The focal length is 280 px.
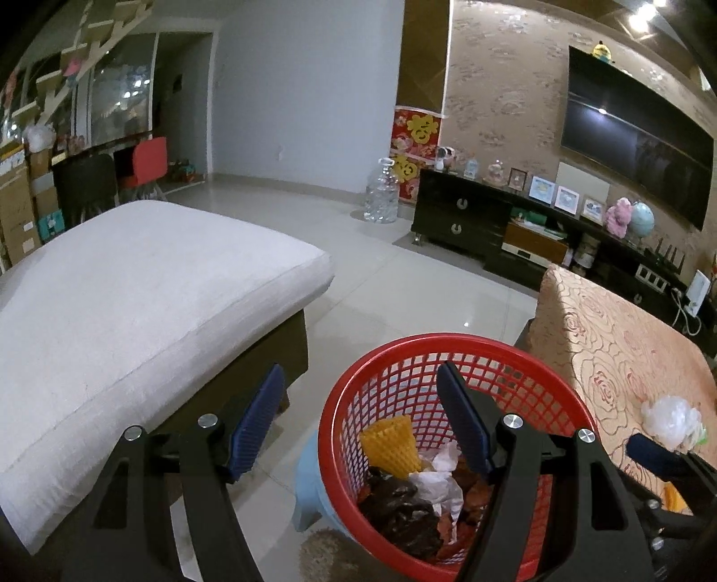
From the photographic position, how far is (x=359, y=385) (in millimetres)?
194

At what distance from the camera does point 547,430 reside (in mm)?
184

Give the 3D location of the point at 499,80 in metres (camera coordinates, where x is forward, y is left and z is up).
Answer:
(1.135, -0.861, 1.335)

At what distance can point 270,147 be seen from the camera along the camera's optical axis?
2.26 metres

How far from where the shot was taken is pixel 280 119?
2.06m

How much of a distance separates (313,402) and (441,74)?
1.92 m

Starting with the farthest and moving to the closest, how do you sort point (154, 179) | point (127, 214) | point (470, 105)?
point (154, 179), point (470, 105), point (127, 214)

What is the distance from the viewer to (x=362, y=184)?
2006 millimetres

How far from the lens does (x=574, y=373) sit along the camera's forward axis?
27.6 centimetres

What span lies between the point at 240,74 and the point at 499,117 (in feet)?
8.28

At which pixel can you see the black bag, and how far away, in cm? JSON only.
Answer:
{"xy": [399, 515], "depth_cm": 15.1}

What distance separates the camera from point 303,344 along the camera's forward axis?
51.5cm

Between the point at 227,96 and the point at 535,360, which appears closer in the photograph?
the point at 535,360

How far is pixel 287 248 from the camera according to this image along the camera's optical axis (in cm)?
41.8

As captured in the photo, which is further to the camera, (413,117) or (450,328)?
(413,117)

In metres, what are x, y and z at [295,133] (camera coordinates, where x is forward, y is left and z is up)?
(2.066, 0.551, 1.431)

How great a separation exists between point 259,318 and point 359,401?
193 mm

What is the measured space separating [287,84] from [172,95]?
249.4 cm
